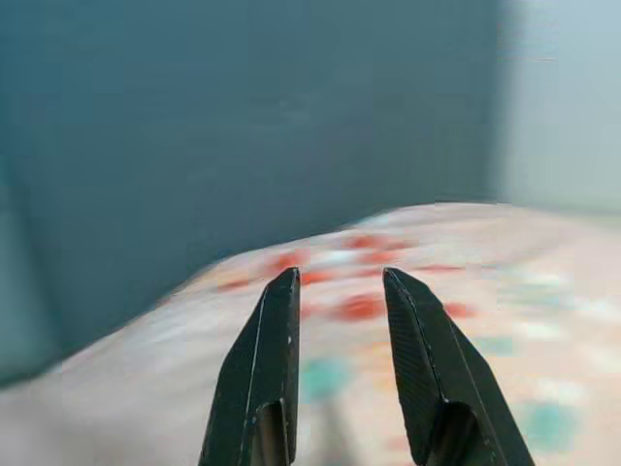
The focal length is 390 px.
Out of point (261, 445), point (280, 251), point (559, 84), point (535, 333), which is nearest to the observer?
point (261, 445)

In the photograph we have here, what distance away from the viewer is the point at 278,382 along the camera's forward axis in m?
0.071

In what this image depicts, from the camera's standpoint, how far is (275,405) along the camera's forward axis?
0.222 ft

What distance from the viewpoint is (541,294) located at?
26.3 cm

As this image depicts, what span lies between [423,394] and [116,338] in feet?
0.884

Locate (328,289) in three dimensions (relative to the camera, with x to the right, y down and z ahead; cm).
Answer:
(1.1, 4.1, 26.1)

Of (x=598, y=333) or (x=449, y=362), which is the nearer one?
(x=449, y=362)

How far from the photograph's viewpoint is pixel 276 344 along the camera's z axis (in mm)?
79

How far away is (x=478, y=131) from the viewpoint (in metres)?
0.808

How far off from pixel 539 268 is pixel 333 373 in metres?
0.212

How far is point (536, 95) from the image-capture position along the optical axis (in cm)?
83.0

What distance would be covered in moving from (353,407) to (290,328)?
0.099 meters

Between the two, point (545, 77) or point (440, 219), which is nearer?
point (440, 219)

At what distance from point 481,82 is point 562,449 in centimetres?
78.2

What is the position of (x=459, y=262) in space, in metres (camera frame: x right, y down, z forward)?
(0.113, 0.027, 0.301)

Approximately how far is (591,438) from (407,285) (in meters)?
0.132

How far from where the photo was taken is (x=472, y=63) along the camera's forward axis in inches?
30.06

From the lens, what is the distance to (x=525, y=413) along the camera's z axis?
0.165 m

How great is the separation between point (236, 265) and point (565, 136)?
785mm

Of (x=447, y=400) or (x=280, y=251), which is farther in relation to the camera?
(x=280, y=251)

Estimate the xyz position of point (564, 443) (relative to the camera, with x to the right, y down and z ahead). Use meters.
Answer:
(0.101, 0.086, 0.156)

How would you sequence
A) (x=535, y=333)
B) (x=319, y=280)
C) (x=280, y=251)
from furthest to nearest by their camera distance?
(x=280, y=251) > (x=319, y=280) > (x=535, y=333)

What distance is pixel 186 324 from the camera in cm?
25.2
